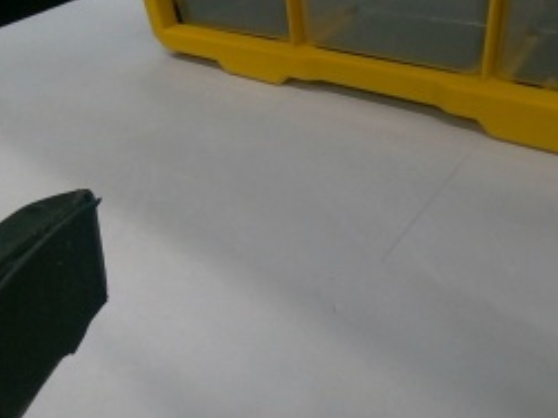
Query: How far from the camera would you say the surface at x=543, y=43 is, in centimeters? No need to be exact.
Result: roughly 21 cm
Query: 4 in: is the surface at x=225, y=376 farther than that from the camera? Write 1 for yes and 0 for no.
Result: 1
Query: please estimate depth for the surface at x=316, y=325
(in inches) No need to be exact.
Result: roughly 7 in
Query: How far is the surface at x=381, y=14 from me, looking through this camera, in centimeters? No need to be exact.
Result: roughly 25 cm
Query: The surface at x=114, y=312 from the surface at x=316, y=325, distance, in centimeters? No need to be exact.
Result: roughly 8 cm
